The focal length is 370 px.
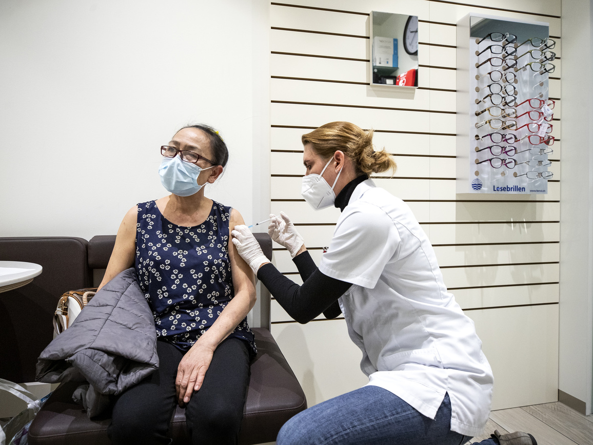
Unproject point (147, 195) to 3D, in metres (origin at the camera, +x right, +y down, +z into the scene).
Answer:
(-0.86, -0.16, 2.18)

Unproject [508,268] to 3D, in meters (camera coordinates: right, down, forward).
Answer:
(1.48, 0.32, 2.60)

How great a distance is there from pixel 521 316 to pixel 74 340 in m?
2.71

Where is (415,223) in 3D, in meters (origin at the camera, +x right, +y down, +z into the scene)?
(0.43, 0.00, 1.35)

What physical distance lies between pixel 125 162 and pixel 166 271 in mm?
861

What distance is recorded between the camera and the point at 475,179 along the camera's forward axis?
7.90 feet

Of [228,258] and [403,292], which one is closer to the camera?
[403,292]

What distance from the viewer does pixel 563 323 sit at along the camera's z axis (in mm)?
2650

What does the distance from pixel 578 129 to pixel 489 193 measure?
31.0 inches

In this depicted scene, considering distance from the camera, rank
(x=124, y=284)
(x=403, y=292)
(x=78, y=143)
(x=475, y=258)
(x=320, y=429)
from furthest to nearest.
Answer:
(x=475, y=258), (x=78, y=143), (x=124, y=284), (x=403, y=292), (x=320, y=429)

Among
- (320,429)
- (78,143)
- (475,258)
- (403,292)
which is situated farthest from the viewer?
(475,258)

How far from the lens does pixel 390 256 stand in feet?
4.17

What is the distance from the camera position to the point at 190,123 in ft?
7.25

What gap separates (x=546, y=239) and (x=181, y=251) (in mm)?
2492

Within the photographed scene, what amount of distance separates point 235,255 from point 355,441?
0.94m

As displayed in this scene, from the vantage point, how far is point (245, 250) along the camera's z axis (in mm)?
1683

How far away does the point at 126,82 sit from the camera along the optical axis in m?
2.14

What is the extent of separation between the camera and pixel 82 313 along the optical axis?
4.61 ft

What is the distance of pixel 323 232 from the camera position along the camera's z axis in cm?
232

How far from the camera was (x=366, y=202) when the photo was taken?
133 centimetres

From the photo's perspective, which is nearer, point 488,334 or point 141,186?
point 141,186

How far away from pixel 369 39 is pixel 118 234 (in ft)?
6.10

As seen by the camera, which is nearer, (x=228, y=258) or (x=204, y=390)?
(x=204, y=390)
